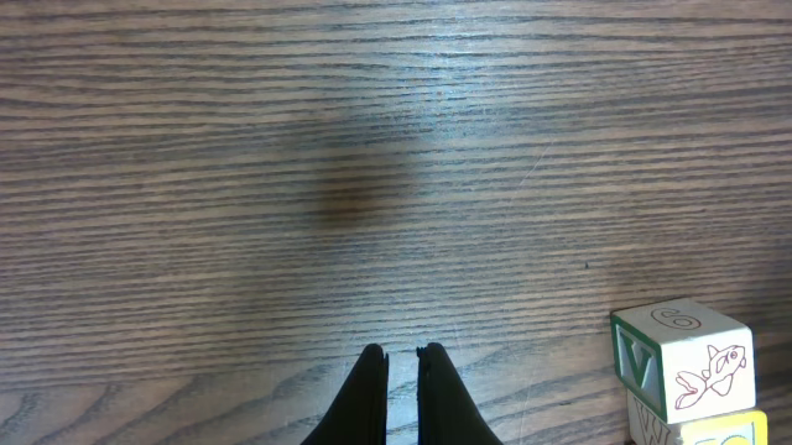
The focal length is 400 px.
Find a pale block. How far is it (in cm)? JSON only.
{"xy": [683, 346], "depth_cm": 12.7}
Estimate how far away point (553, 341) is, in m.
0.16
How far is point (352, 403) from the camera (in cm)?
6.6
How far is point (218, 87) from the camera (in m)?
0.14
